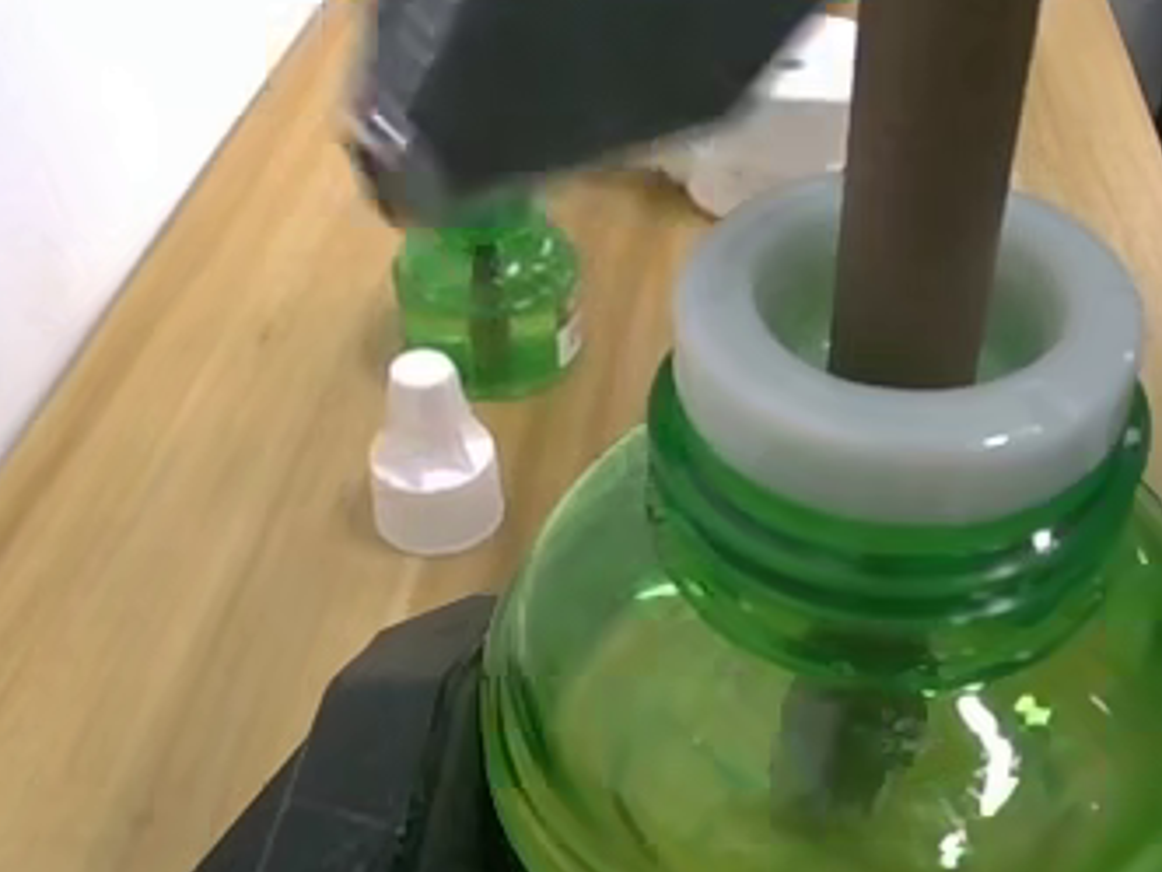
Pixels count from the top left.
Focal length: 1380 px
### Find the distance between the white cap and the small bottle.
Approximately 23.2 cm

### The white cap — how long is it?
Approximately 4.4 cm

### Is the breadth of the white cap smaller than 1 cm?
Nope

